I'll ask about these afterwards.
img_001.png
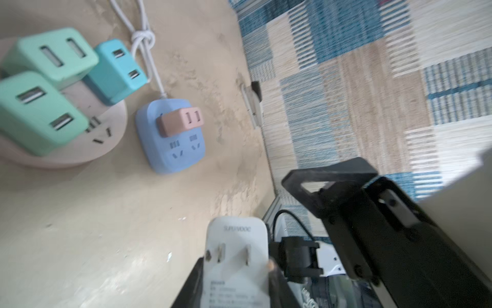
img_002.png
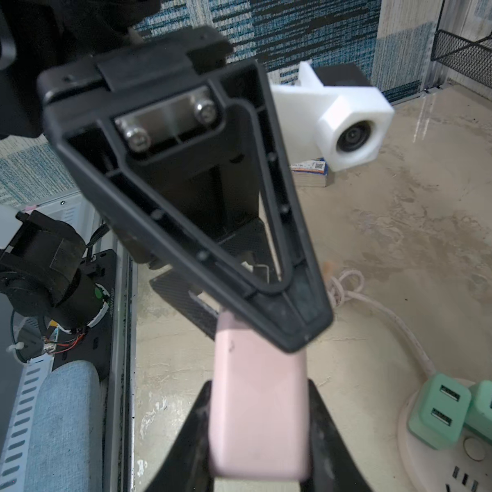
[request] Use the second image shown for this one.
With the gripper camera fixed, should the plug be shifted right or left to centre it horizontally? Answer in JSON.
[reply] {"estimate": "left"}
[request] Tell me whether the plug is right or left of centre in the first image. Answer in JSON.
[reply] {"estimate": "left"}
